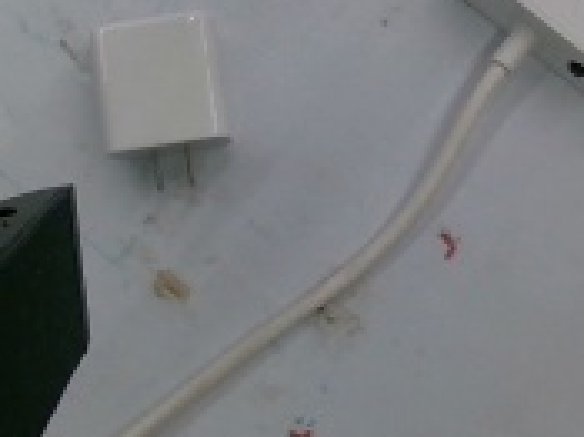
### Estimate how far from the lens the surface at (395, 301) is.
about 291 mm

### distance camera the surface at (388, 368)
about 291 mm

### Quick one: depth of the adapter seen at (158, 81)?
about 271 mm

